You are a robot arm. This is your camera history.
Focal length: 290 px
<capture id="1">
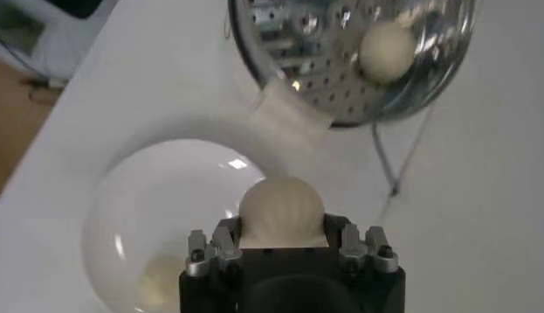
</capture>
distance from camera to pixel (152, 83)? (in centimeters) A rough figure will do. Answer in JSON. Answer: {"estimate_cm": 47}
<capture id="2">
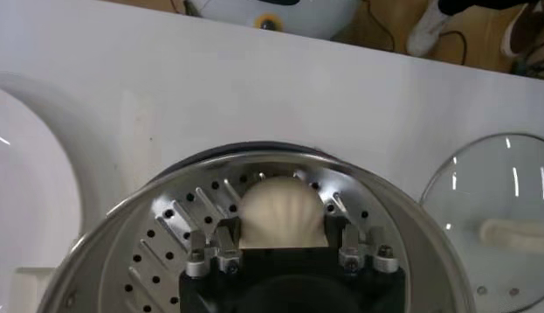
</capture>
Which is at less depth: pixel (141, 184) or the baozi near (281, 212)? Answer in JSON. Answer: {"estimate": "baozi near (281, 212)"}
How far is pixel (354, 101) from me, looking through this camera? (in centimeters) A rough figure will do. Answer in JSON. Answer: {"estimate_cm": 40}
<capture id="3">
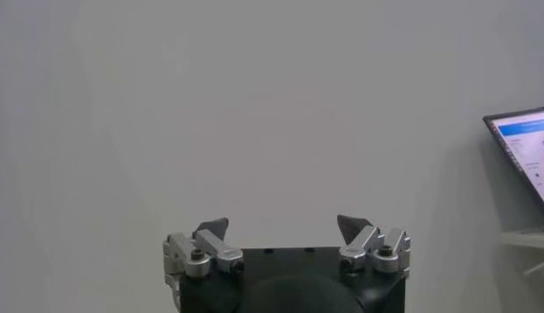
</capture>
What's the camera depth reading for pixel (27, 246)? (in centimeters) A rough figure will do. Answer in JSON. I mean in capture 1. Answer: {"estimate_cm": 43}
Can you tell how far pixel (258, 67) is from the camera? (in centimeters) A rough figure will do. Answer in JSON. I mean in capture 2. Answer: {"estimate_cm": 38}
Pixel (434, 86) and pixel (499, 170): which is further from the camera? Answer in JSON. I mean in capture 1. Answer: {"estimate": "pixel (499, 170)"}
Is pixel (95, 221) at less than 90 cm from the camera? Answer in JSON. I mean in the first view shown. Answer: {"estimate": true}
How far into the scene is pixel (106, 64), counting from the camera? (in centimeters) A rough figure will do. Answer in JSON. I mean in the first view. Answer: {"estimate_cm": 45}
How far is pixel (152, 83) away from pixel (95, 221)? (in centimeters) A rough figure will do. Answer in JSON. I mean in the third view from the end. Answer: {"estimate_cm": 23}
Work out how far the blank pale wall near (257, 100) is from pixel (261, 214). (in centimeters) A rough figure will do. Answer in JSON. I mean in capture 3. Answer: {"estimate_cm": 24}
